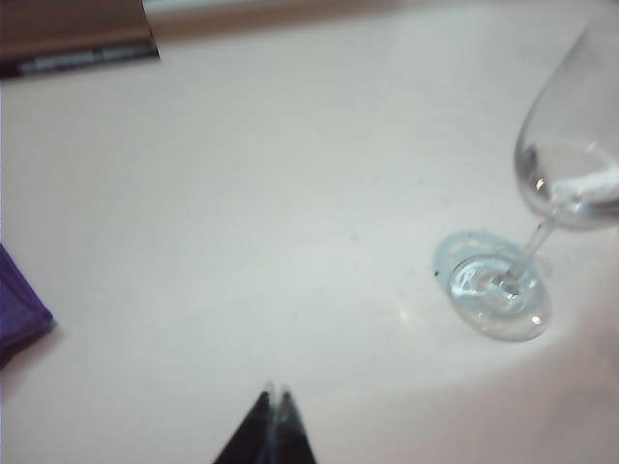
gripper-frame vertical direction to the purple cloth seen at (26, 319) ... down
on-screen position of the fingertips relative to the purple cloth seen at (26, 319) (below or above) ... below
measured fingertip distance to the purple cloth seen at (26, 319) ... 254 mm
